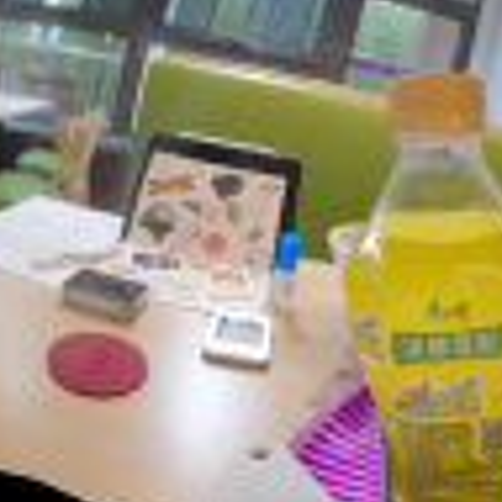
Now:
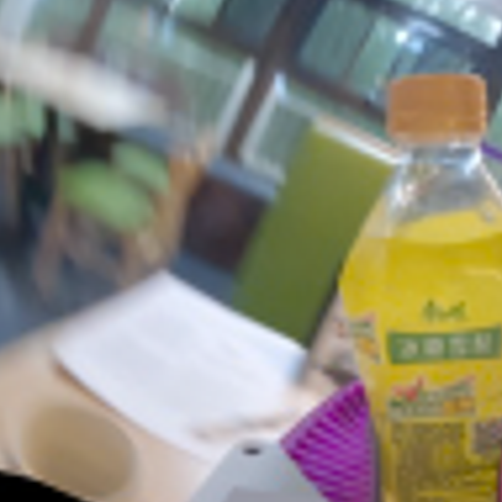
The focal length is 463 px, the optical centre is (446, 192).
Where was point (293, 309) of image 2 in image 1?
hidden
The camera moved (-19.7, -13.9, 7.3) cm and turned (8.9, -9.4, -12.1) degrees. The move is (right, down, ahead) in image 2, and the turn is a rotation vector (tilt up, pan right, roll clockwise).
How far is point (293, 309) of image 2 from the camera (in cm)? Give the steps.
In image 1: hidden, so can't triangulate
Estimated depth ≈ 109.5 cm
